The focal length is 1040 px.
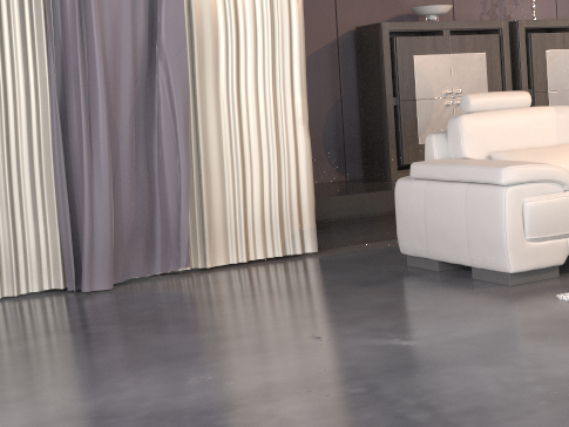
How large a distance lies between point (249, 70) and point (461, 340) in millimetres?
2539

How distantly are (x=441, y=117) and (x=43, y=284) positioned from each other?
308cm

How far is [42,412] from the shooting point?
10.4ft

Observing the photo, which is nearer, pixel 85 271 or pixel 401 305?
pixel 401 305

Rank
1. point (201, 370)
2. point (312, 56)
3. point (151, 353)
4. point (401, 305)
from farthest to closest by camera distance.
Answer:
point (312, 56)
point (401, 305)
point (151, 353)
point (201, 370)

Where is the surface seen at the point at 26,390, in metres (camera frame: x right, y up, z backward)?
(-0.81, -0.56, -3.45)

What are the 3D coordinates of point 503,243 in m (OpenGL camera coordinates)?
(0.96, -0.13, -4.50)

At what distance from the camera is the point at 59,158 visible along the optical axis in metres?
5.18

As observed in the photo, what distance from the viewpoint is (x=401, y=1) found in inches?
292

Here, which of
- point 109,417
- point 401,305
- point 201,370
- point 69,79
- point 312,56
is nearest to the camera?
point 109,417

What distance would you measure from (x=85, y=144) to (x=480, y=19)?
12.2ft

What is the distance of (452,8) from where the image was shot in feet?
24.9

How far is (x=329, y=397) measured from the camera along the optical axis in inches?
121

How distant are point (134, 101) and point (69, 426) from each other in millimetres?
2562

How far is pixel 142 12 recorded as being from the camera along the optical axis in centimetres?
528

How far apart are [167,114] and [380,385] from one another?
2.61 m

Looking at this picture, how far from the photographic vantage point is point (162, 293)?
16.5 ft

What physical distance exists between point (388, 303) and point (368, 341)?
0.68 m

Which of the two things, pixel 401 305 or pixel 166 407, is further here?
pixel 401 305

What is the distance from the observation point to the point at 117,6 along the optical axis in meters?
5.20

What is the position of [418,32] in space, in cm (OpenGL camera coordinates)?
(94, 127, -718)

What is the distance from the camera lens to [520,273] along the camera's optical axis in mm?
4563
